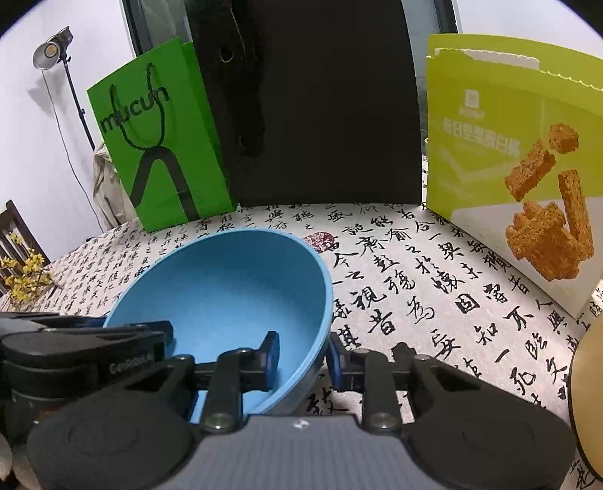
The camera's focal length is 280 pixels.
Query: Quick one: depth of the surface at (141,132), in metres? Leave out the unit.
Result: 0.324
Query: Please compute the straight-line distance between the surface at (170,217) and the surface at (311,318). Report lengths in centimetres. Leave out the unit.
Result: 36.3
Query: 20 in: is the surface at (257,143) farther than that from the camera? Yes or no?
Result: no
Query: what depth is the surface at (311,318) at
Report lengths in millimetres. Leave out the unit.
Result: 158
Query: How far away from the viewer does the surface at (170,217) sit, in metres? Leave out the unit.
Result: 0.421
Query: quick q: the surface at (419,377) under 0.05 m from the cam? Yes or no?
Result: no
